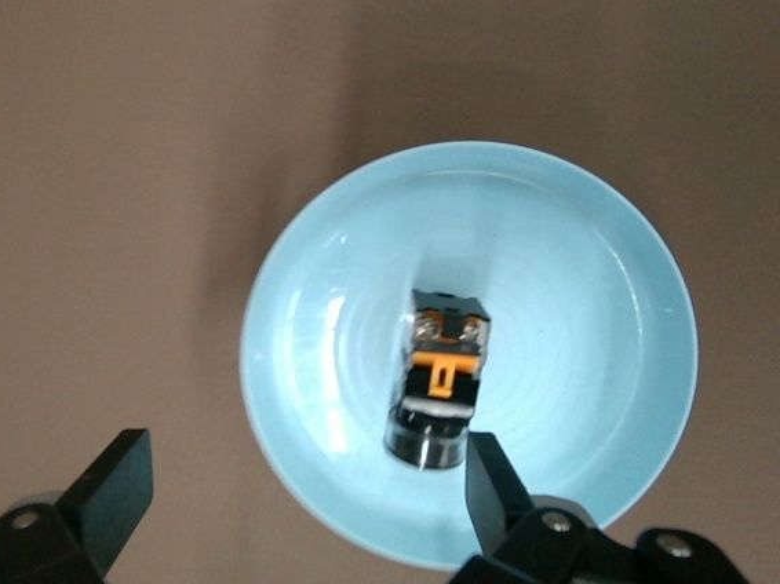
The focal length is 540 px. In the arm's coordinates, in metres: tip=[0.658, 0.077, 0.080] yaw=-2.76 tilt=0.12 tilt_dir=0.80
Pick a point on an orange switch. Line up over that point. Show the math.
Orange switch: at (441, 375)
Where the gripper would land: (338, 376)
Error right in the picture ~ 0.043 m
Error up in the picture ~ 0.012 m
Picture right, in the arm's axes = (cos(yaw), sin(yaw)) = (cos(-2.76), sin(-2.76)) = (-0.928, -0.372)
Picture up, in the arm's axes = (-sin(yaw), cos(yaw)) = (0.372, -0.928)
Move = error right * picture right + error up * picture up = 0.043 * (-0.928, -0.372) + 0.012 * (0.372, -0.928) = (-0.035, -0.027) m
Target = tip + move = (0.658, 0.077) + (-0.035, -0.027) = (0.623, 0.050) m
Distance to move = sqrt((-0.035)**2 + (-0.027)**2) = 0.044 m
Already lined up (within 0.02 m)? 0.044 >= 0.02, so no
